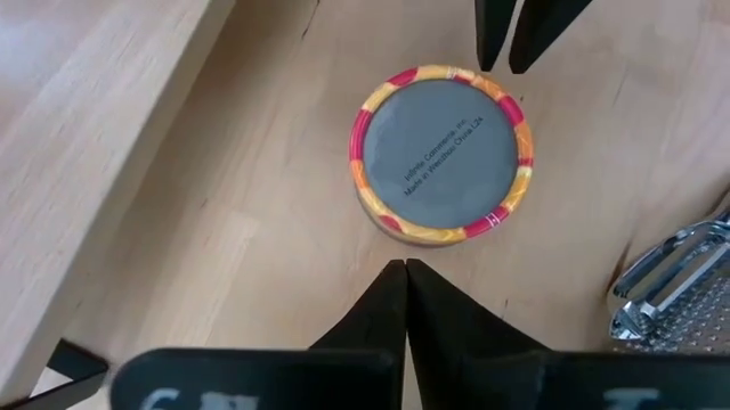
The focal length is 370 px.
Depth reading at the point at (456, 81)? 0.12 meters
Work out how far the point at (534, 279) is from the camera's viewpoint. 0.15 meters
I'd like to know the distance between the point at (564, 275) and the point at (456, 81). 0.09 meters
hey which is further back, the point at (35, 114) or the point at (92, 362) the point at (92, 362)
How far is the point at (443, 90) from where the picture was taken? 0.12 meters
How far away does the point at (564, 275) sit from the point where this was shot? 0.15 meters
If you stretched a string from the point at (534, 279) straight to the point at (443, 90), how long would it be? 0.09 meters
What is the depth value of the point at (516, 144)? 0.12 meters
